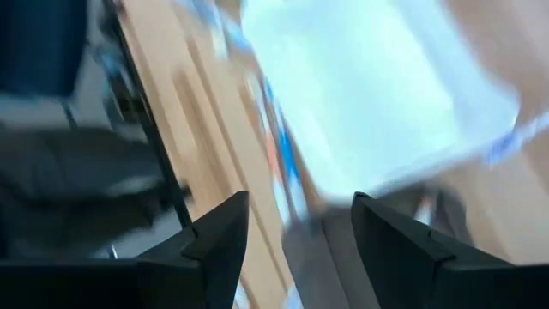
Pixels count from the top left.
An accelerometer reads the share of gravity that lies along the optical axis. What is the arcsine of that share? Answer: approximately 65 deg
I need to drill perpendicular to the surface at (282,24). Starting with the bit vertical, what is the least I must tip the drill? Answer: approximately 88 deg
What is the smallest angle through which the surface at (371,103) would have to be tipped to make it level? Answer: approximately 1 deg
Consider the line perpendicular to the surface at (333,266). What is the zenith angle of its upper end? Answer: approximately 1 deg
